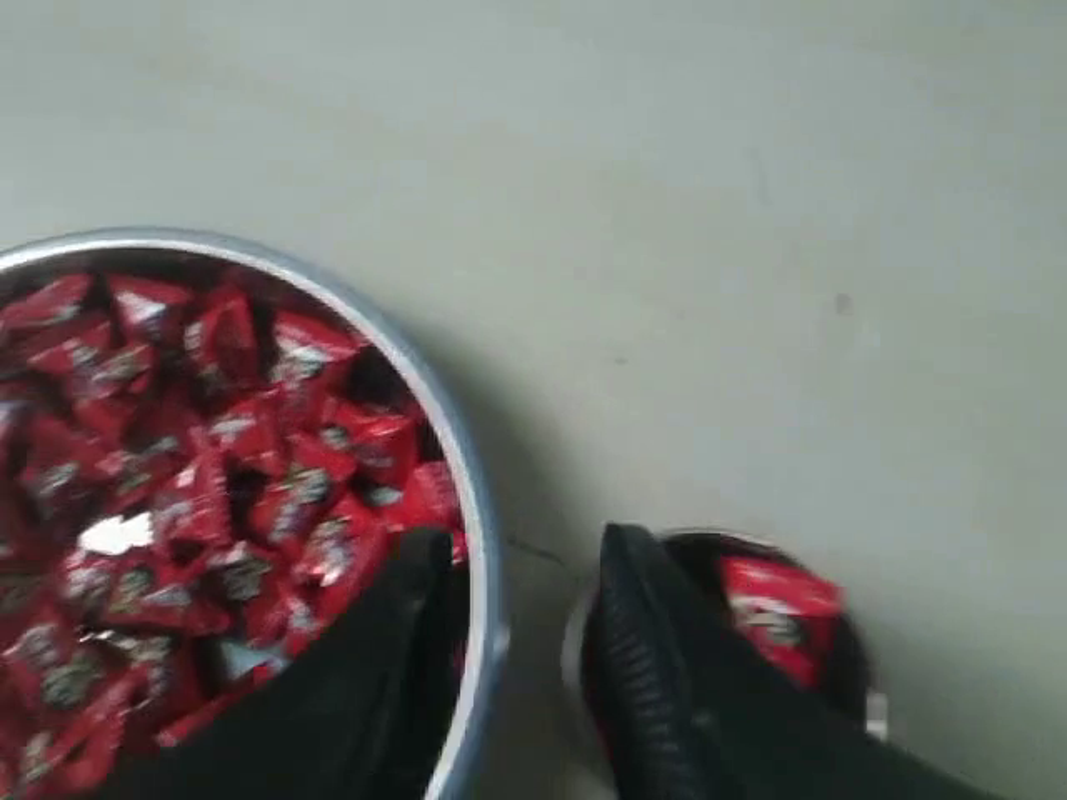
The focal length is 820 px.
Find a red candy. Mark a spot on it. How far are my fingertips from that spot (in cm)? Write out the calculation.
Where the fingertips would meet: at (527, 584), depth ≈ 12.0 cm
Red candy: at (787, 609), depth ≈ 18.4 cm
Forward = object depth − fingertip depth = 18.4 − 12.0 = 6.4 cm
Right of the fingertips ≈ 5.8 cm
Down from the fingertips ≈ 2.2 cm
Total distance = √(forward² + right² + down²) = √(6.4² + 5.8² + 2.2²) = 8.9 cm
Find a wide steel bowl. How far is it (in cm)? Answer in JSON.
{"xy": [164, 250], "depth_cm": 27.0}
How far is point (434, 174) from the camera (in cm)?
32.0
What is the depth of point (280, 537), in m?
0.25
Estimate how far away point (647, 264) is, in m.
0.30
